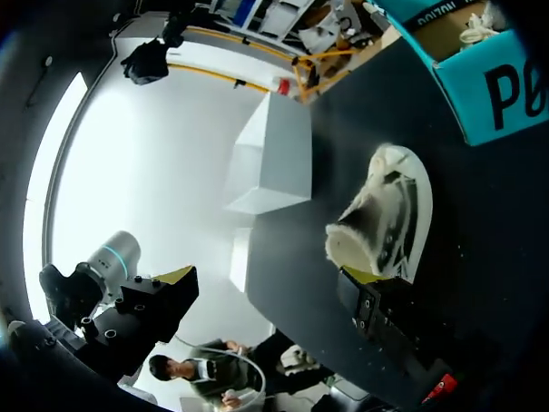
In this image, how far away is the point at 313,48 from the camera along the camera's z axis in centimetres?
170.3

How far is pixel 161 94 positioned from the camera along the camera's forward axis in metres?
1.415

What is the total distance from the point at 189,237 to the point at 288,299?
48.45 inches

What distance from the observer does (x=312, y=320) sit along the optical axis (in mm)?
370

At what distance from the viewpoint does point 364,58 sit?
3.511ft

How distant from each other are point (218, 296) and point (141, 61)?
201.5 centimetres

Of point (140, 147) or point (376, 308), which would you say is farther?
point (140, 147)

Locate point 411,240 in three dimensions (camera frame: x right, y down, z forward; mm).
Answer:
(167, 43, 188)

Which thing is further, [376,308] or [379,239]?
[379,239]

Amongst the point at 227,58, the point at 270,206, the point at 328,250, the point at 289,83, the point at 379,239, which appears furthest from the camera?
the point at 289,83

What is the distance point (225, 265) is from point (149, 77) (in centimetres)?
163.9

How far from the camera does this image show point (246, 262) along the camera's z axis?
124.4 centimetres

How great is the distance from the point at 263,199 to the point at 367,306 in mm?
448

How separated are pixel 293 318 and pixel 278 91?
7.472 feet

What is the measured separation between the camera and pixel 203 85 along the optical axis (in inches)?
63.51

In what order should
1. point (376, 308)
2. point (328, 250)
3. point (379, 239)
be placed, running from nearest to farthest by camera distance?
point (376, 308)
point (379, 239)
point (328, 250)

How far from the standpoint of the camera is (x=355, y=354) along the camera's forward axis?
24.1 cm

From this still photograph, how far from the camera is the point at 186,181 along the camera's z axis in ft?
4.895

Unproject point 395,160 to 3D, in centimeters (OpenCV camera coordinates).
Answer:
(15.6, -5.8, 20.8)

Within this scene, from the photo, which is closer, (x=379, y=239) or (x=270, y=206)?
(x=379, y=239)

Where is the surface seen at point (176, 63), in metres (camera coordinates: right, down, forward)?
(-1.127, -1.655, 1.546)

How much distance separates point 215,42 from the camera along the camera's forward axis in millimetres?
1412

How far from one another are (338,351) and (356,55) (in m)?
2.087
